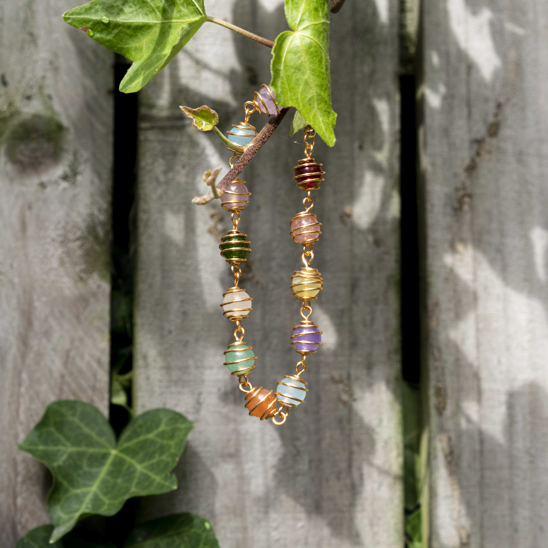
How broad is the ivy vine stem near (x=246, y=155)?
0.2cm
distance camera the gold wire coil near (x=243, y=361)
16.1cm
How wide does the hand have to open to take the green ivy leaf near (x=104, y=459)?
4.6cm
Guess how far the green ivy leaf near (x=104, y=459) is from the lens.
20.0cm
